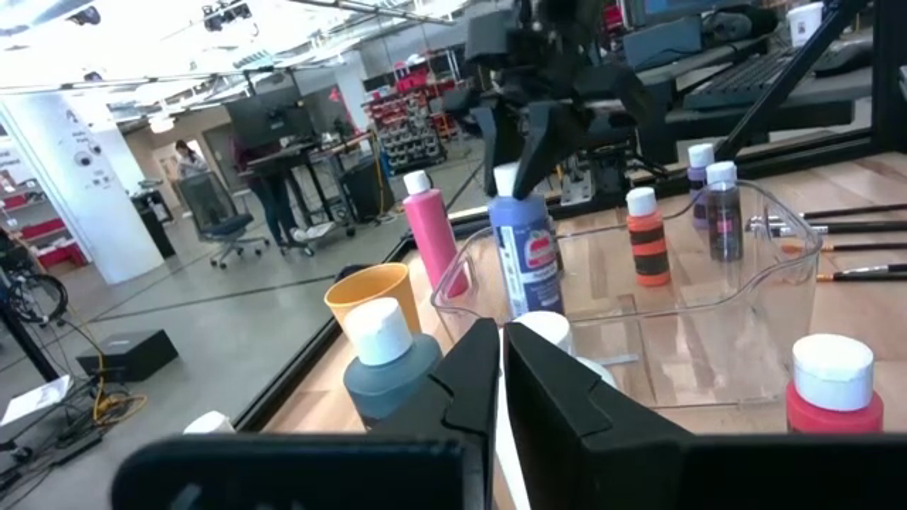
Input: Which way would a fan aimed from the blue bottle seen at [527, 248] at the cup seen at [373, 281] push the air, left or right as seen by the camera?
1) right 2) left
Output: 2
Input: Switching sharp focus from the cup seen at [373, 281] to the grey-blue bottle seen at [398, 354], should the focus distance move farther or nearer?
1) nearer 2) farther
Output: 1
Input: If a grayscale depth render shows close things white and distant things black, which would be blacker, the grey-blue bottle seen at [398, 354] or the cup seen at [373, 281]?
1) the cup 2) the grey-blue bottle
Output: 1
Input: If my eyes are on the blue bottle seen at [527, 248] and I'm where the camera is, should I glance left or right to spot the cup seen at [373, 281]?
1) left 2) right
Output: 1
